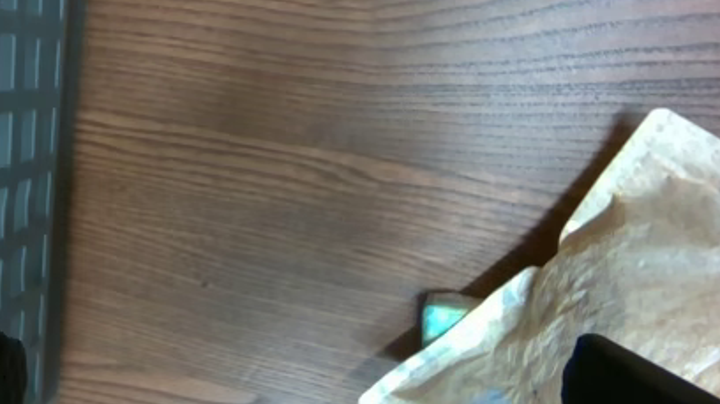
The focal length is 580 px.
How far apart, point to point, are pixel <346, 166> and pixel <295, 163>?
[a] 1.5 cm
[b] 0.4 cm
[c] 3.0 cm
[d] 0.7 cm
[c]
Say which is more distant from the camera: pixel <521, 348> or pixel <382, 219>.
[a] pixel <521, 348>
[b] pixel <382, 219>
[b]
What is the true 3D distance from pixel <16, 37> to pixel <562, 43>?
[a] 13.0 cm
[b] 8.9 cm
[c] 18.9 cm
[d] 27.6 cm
[d]
